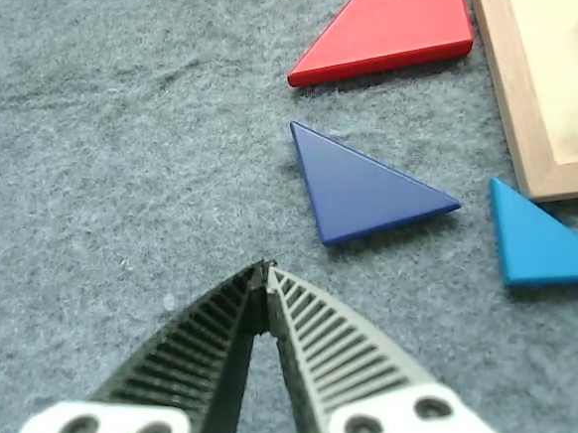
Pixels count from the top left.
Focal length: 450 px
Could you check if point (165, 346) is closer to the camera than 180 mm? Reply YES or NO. YES
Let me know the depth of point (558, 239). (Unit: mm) 134 mm
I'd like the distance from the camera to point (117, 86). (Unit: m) 0.195 m
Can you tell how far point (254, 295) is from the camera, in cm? 12.0 cm
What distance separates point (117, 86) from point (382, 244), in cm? 13.2 cm
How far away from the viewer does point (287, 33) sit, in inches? 7.2 in
